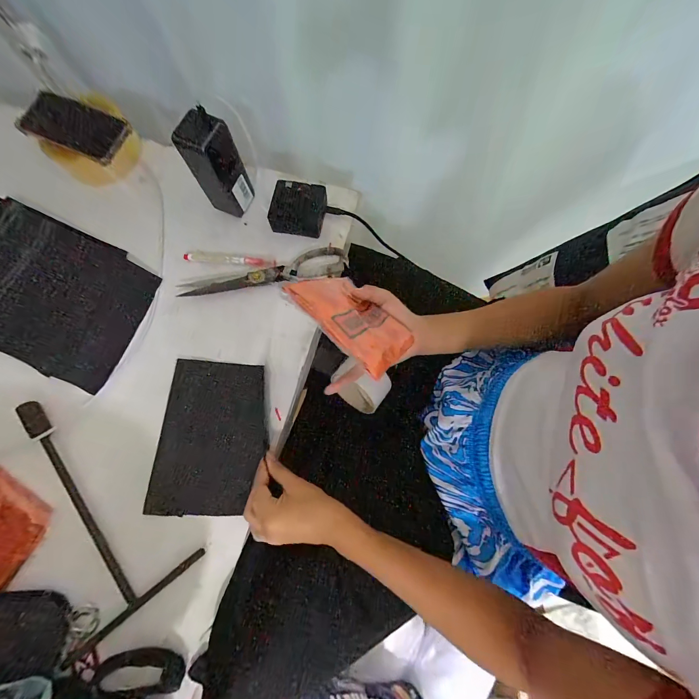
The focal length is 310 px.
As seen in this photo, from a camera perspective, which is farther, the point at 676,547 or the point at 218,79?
the point at 218,79

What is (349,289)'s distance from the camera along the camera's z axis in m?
0.35

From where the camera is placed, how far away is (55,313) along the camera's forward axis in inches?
17.51

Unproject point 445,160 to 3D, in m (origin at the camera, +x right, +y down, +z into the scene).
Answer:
(0.217, -0.425, 0.703)

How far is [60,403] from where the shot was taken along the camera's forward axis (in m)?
0.41

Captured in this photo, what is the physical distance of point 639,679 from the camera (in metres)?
0.23

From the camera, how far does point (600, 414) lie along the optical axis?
0.715ft

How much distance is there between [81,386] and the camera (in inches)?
16.78

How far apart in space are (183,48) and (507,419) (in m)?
0.94

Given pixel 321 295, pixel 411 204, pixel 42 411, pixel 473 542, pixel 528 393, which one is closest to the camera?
pixel 321 295

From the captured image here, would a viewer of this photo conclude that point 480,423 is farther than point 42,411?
No

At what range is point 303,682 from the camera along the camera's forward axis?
62.8cm

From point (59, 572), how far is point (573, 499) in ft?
1.79

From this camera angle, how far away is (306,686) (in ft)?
2.06

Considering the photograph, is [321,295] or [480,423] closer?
[321,295]

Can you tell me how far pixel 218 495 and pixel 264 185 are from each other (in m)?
0.45

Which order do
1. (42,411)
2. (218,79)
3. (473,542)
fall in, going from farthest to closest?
1. (218,79)
2. (42,411)
3. (473,542)

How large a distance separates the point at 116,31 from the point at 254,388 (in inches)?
33.88

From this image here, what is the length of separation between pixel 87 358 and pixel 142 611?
32.5 cm

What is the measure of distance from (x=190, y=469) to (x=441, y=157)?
2.486ft

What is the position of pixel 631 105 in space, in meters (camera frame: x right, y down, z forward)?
(0.328, -0.284, 0.363)

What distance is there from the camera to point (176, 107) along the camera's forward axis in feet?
2.65

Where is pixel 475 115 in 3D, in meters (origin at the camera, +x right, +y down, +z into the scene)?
(0.222, -0.411, 0.548)
